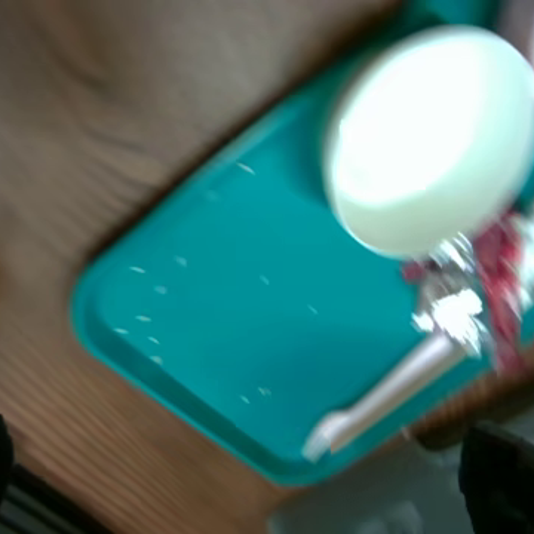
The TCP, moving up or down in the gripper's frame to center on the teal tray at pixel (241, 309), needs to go 0.10 meters down.
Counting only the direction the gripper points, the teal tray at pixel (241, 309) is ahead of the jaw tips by 0.21 meters.
